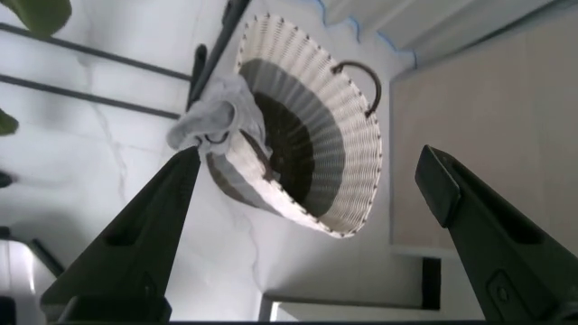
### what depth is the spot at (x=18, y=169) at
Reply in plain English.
The range from the camera to the spot at (x=18, y=169) is 755 millimeters.

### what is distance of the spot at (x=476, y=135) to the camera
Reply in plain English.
The spot at (x=476, y=135) appears at a camera distance of 1059 millimeters.

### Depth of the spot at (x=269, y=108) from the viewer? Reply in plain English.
The spot at (x=269, y=108) has a depth from the camera of 963 millimeters.

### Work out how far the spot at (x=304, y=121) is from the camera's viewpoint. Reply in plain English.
The spot at (x=304, y=121) sits 930 millimeters from the camera.

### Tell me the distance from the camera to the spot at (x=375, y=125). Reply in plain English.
The distance between the lens and the spot at (x=375, y=125) is 710 millimeters.

